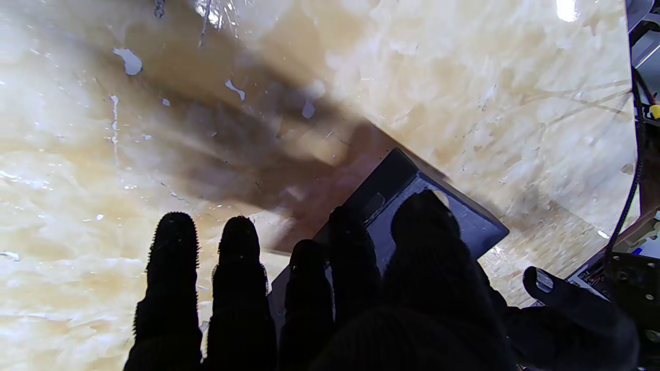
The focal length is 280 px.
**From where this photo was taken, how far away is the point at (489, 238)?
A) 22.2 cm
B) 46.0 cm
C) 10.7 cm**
A) 22.2 cm

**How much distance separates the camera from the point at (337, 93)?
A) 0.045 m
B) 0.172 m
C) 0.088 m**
B) 0.172 m

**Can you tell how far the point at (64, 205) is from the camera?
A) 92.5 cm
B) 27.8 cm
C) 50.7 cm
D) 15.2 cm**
D) 15.2 cm

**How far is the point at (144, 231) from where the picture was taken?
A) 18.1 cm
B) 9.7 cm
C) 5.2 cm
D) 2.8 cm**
A) 18.1 cm

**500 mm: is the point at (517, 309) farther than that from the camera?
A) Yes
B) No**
B) No

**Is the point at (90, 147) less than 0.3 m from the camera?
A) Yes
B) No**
A) Yes

